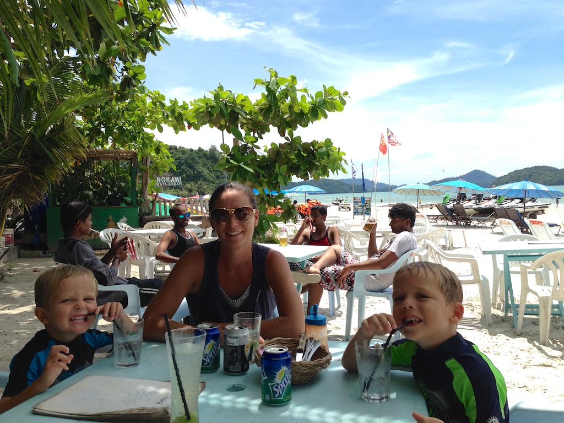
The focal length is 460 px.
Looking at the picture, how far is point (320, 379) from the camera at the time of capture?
1380mm

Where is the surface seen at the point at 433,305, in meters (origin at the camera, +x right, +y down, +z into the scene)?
(0.47, 0.29, 1.41)

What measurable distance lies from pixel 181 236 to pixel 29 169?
85.5 inches

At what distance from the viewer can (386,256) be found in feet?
13.7

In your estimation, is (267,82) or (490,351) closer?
(490,351)

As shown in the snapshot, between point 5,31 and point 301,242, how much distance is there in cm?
382

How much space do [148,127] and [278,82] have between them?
187 inches

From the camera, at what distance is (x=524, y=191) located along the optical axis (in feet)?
53.3

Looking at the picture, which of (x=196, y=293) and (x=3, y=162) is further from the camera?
(x=3, y=162)

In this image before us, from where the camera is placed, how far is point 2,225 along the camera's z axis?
596cm

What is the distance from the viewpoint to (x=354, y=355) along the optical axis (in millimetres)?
1399

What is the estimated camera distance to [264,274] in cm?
203

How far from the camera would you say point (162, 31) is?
16.6ft

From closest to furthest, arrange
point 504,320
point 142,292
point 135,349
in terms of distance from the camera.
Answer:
point 135,349
point 142,292
point 504,320

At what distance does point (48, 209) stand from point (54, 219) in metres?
0.28

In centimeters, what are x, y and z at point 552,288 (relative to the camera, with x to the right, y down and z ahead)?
(245, 70, 417)

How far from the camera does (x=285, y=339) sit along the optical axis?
1.57 meters

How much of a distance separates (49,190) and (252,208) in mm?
9006

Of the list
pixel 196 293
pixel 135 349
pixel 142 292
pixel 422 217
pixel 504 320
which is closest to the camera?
pixel 135 349

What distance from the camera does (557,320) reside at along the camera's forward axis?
4.79m

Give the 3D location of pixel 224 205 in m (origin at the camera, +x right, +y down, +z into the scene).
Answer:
(-0.26, -0.03, 2.09)

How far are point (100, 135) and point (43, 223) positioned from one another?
7.99 ft
